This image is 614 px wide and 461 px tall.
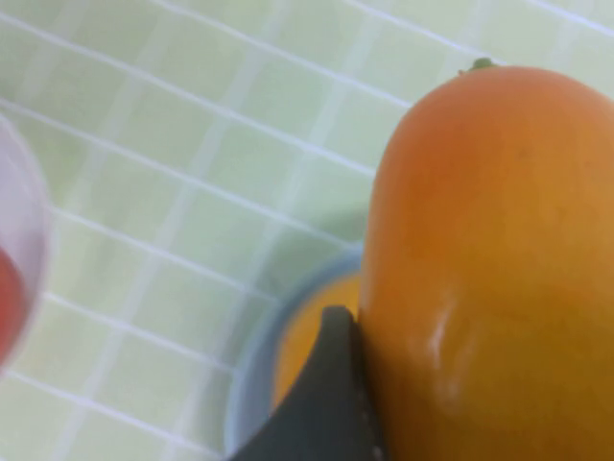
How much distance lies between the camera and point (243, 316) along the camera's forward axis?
281 mm

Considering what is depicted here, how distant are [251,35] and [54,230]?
0.451 feet

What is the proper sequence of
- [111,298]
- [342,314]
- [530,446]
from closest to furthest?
[530,446], [342,314], [111,298]

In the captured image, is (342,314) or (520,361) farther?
(342,314)

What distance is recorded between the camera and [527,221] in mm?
84

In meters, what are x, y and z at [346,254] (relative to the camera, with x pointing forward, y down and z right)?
(0.284, 0.009, 0.024)

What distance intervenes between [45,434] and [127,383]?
42mm

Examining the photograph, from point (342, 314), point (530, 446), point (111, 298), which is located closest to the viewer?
point (530, 446)

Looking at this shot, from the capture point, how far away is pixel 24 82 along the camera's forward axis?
0.29 metres

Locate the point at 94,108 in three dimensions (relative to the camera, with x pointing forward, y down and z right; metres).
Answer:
(0.286, -0.063, -0.100)

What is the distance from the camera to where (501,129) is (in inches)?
3.66

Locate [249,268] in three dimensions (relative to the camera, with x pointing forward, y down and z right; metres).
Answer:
(0.282, 0.015, -0.024)

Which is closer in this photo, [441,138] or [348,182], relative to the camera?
[441,138]

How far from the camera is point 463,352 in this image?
0.08 meters

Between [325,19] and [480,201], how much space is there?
0.777 feet

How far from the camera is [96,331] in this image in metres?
0.28

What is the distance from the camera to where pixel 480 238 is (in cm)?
8.6

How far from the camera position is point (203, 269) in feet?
0.92

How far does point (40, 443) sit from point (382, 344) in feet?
0.76

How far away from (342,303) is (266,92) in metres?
0.11

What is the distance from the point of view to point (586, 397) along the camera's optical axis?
0.08m

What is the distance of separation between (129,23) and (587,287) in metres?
0.27

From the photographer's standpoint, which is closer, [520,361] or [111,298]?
[520,361]
